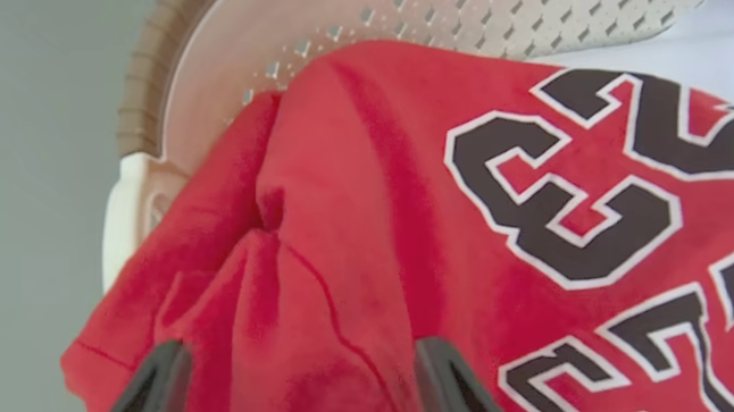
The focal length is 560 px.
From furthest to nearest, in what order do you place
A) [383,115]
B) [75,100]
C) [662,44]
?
[75,100]
[662,44]
[383,115]

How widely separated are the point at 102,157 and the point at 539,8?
0.805 feet

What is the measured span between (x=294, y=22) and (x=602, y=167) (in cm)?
11.3

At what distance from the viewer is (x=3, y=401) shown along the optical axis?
0.291 m

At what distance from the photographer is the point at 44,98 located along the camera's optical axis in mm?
337

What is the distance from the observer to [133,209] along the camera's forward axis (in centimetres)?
15.1

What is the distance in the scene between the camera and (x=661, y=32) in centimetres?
29.9

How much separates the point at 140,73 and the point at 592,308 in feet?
0.459

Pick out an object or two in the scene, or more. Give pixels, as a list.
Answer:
- jersey (361,161)

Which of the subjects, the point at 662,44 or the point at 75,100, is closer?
the point at 662,44

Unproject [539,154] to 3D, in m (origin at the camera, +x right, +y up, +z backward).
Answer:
(0.049, 0.014, -0.173)

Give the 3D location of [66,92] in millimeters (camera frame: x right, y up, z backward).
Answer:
(-185, 72, -338)

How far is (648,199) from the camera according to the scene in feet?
0.535

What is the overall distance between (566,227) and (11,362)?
1.021 feet

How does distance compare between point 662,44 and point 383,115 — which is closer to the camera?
point 383,115

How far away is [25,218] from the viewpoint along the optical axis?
1.045 ft

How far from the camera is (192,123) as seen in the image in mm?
183

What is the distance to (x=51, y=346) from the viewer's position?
0.299 meters
